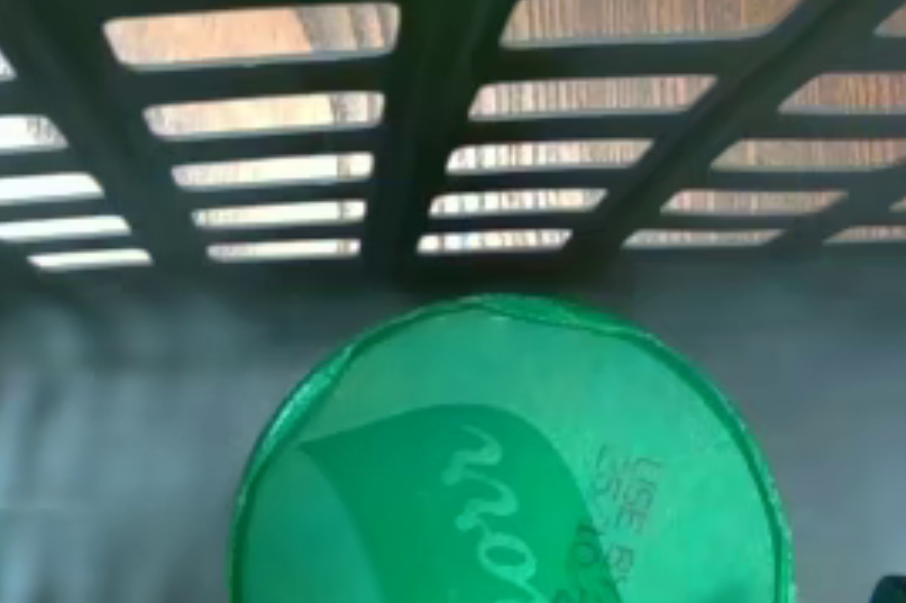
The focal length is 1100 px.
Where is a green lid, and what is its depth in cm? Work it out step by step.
Pixel: (516, 577)
Endpoints: (234, 576), (789, 576)
Size in pixels = 789 - 234 = 555 px
True size: about 6.4 cm
Distance = focal length * true size / size in pixels = 1100 * 6.4 / 555 = 12.7 cm
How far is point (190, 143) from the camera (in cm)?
13.0
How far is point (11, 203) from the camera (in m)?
0.15
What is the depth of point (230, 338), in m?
0.21
